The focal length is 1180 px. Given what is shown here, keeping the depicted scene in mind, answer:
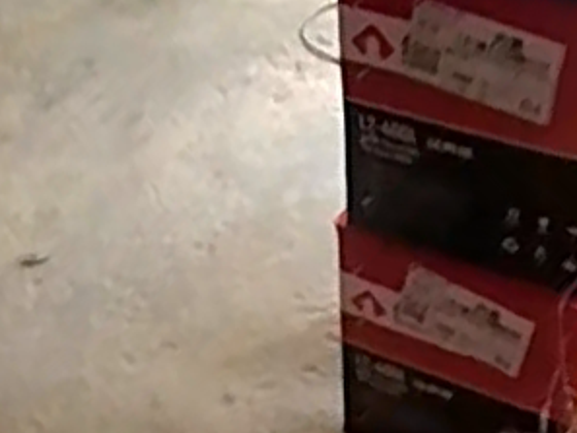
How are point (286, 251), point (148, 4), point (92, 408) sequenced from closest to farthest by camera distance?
point (92, 408) → point (286, 251) → point (148, 4)

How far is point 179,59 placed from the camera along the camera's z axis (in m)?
1.70

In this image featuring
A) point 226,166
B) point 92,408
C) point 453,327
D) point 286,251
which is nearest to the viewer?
point 453,327

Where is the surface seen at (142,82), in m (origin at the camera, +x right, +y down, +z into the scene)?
(-0.206, -0.190, 1.671)

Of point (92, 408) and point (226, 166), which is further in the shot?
point (226, 166)

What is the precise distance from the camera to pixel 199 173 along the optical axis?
1.51 meters

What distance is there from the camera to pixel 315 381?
1214 mm

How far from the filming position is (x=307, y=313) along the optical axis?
1296mm

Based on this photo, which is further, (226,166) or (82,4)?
(82,4)

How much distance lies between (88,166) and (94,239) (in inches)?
5.36

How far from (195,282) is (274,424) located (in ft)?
0.78

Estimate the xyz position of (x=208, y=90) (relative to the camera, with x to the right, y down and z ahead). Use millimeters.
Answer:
(-111, -176, 1648)

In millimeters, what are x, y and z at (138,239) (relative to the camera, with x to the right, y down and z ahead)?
(-179, 28, 1412)

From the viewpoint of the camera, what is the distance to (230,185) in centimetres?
149.5

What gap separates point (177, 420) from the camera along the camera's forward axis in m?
1.20

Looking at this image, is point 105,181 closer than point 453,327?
No

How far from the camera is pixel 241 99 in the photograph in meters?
1.63

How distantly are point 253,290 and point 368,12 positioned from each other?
702mm

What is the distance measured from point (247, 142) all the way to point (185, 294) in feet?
0.97

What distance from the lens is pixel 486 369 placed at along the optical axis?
79.0 cm

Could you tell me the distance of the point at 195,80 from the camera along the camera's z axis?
65.54 inches

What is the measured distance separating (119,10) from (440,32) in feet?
4.06

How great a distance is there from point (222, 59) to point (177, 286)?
0.46 m
